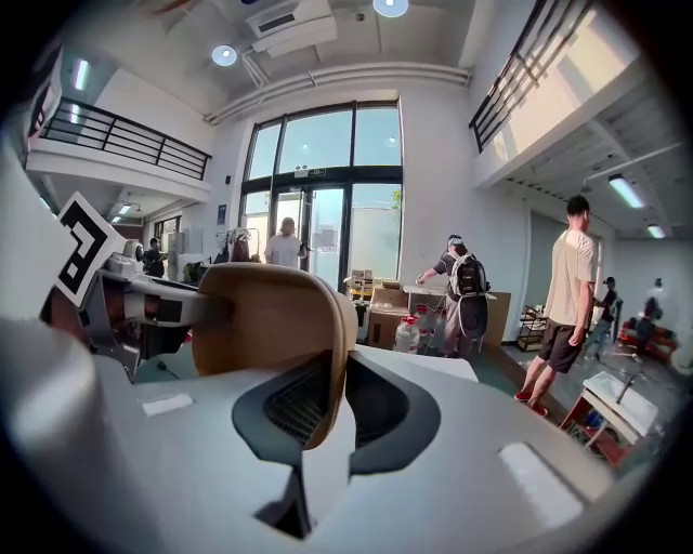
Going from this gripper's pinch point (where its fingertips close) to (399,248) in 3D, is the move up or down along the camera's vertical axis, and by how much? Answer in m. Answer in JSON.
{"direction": "up", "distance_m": 0.456}

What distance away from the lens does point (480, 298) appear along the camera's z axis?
1288 millimetres

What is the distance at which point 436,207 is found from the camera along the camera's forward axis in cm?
217.7

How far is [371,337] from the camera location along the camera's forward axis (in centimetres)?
185.1

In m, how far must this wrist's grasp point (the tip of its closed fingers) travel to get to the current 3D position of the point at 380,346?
1.97

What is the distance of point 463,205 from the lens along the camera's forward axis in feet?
6.75

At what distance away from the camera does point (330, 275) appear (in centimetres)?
296.4

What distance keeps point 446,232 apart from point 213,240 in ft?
15.18

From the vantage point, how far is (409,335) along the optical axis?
4.926ft

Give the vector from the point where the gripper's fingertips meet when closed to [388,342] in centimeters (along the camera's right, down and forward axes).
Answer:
(53.4, 77.0, 170.0)

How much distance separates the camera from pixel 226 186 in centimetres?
298.0

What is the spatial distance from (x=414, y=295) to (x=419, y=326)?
0.39 meters

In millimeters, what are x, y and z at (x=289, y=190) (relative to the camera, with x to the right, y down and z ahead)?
(-1062, -1618, 2971)

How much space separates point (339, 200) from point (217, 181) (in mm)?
3095

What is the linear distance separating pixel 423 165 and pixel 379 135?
1.08 metres

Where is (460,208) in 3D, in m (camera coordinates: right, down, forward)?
(1.774, -0.973, 2.077)

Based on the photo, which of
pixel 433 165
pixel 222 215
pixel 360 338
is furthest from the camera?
pixel 222 215

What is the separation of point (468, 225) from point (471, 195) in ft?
1.63

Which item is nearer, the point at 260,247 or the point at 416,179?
the point at 416,179

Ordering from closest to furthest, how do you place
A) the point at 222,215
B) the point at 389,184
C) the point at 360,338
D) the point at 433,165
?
the point at 360,338 → the point at 433,165 → the point at 389,184 → the point at 222,215

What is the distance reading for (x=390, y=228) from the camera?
8.641 feet

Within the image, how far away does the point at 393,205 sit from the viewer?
2589mm

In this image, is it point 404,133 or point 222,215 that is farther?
point 222,215

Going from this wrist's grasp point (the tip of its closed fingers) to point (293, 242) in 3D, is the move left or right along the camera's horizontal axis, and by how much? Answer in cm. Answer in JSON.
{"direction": "left", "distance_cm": 69.8}

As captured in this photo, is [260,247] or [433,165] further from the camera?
[260,247]

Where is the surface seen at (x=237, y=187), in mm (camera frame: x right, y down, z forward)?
(-2354, -1895, 3050)

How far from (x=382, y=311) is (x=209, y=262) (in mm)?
3835
